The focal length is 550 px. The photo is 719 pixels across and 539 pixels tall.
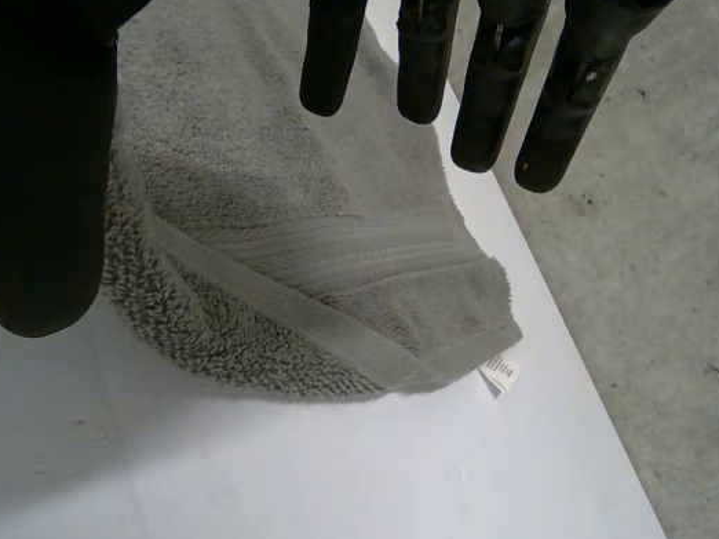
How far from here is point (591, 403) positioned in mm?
555

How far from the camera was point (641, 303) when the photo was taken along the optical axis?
0.573m

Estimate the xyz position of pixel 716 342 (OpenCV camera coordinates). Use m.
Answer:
(0.344, 0.071, 0.539)

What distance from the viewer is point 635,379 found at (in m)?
0.576

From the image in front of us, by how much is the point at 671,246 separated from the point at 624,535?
0.279 meters

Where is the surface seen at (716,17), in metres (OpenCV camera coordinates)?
(0.339, -0.240, 0.537)

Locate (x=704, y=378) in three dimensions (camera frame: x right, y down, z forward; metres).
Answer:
(0.336, 0.106, 0.544)

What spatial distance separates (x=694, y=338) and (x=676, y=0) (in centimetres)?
33.3

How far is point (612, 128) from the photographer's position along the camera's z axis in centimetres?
58.6

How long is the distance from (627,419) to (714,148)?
28.3 cm

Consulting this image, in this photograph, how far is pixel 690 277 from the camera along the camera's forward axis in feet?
1.804

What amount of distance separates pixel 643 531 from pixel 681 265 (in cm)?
25.6

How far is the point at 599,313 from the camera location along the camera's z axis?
1.947 feet

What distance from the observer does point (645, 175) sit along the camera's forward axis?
1.870 ft

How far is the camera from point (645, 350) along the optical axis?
1.874ft

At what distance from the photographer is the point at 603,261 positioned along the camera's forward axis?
59.1 centimetres

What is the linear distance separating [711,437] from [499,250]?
0.272 meters

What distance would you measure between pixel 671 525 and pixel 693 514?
24mm
